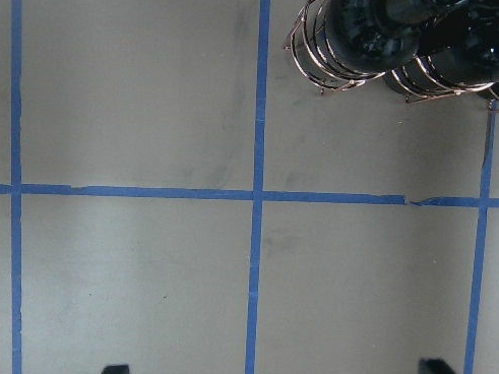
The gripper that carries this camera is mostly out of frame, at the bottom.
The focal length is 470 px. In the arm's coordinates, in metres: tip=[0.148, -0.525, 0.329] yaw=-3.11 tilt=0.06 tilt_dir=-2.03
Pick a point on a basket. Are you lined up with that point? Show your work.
Basket: at (315, 51)
Where the gripper would land: (240, 242)
Gap right in the picture: about 0.062 m
Gap up in the picture: about 0.169 m
Picture right, in the arm's axes = (cos(yaw), sin(yaw)) = (cos(-3.11), sin(-3.11)) = (-1.000, -0.032)
Picture up, in the arm's axes = (-sin(yaw), cos(yaw)) = (0.032, -1.000)
Move = gap right * picture right + gap up * picture up = 0.062 * (-1.000, -0.032) + 0.169 * (0.032, -1.000) = (-0.057, -0.171) m
New position = tip + move = (0.148, -0.525) + (-0.057, -0.171) = (0.091, -0.696) m
Distance to move = sqrt((-0.057)^2 + (-0.171)^2) = 0.180 m
Lined up (within 0.02 m)? 0.180 >= 0.02, so no
